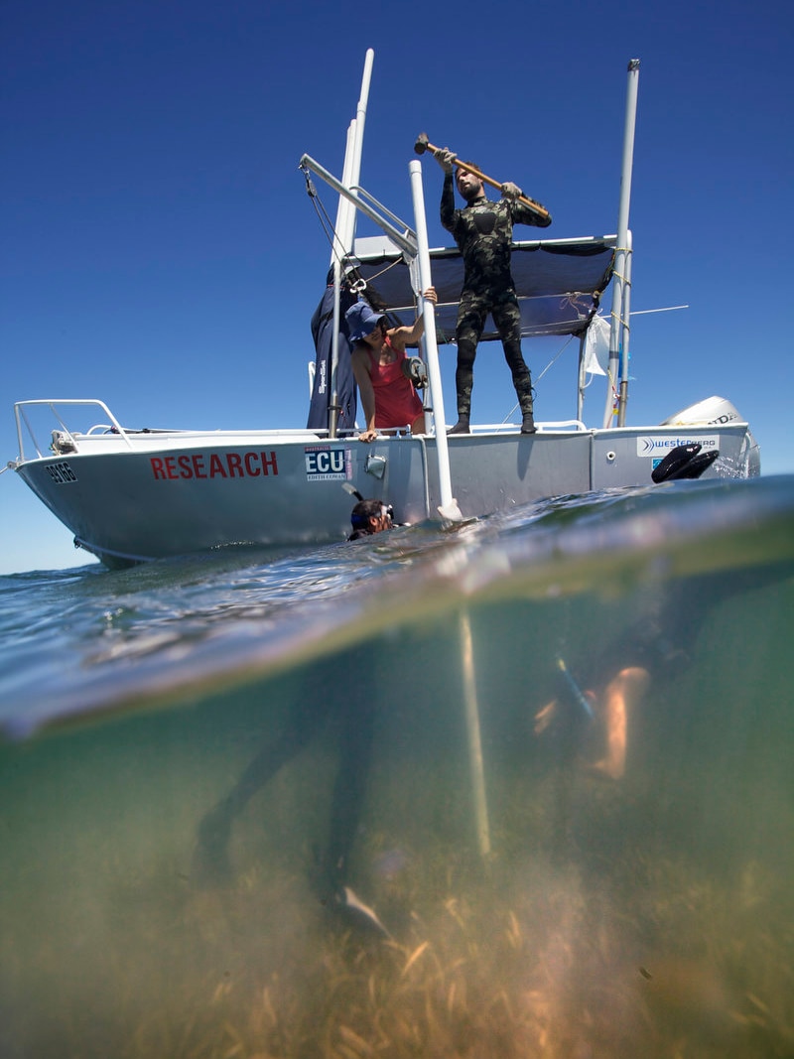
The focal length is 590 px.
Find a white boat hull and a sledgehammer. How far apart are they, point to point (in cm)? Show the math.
White boat hull: at (316, 470), depth ≈ 401.4 cm
Sledgehammer: at (479, 176), depth ≈ 392.5 cm
Offset in the image plane ≈ 222.5 cm
Depth offset = 401.4 − 392.5 = 8.9 cm
Distance = √(offset in the image plane² + depth offset²) = √(222.5² + 8.9²) = 222.7 cm
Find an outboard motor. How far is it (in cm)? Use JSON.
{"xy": [718, 420], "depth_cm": 407.4}
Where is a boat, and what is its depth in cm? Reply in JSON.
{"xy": [399, 463], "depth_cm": 404.2}
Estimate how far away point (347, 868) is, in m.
1.585
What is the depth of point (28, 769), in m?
1.893
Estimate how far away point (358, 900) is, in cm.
152.8
